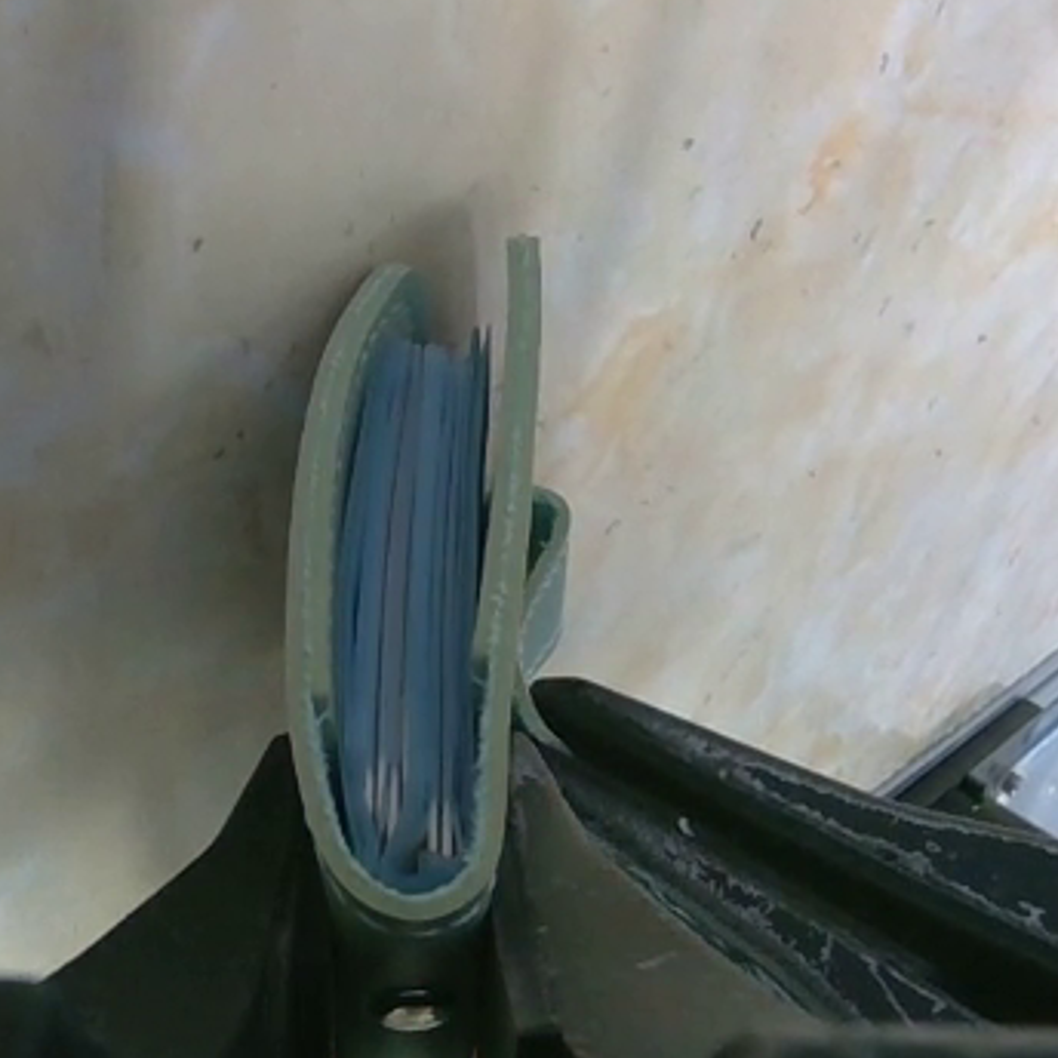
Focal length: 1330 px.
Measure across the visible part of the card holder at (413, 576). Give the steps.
Real span ≈ 1.6 cm
Edges: (289, 748), (507, 759)
Apparent span = √((507 - 289)² + (759 - 748)²) = 218 px
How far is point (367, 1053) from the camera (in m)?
0.113
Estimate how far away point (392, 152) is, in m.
0.130
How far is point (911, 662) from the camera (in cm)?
39.5
